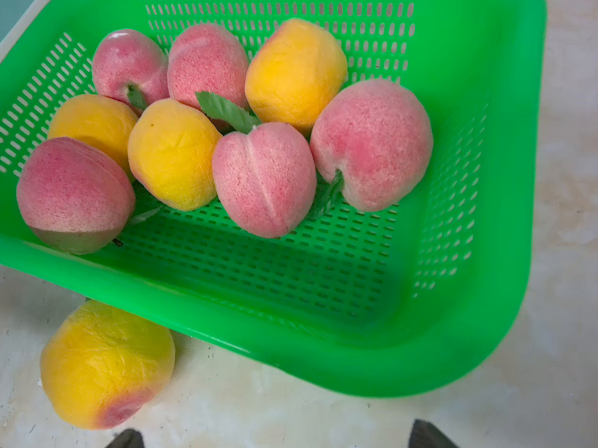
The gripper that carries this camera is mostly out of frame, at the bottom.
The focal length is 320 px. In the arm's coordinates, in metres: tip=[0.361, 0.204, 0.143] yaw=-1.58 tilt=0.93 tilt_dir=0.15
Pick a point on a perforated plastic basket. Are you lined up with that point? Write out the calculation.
Perforated plastic basket: pixel (323, 361)
Going straight down, the gripper lands at: (320, 438)
Error right in the image ≈ 0.012 m
Error up in the image ≈ 0.028 m
Image right, in the arm's axes = (cos(yaw), sin(yaw)) = (cos(-1.58), sin(-1.58)) = (-0.009, -1.000)
Image up, in the arm's axes = (-sin(yaw), cos(yaw)) = (1.000, -0.009)
Move = error right * image right + error up * image up = 0.012 * (-0.009, -1.000) + 0.028 * (1.000, -0.009) = (0.028, -0.012) m
Goal = tip + move = (0.361, 0.204) + (0.028, -0.012) = (0.389, 0.192) m
Length of the move = sqrt(0.028^2 + (-0.012)^2) = 0.030 m
Lined up (within 0.02 m)? 0.030 >= 0.02, so no
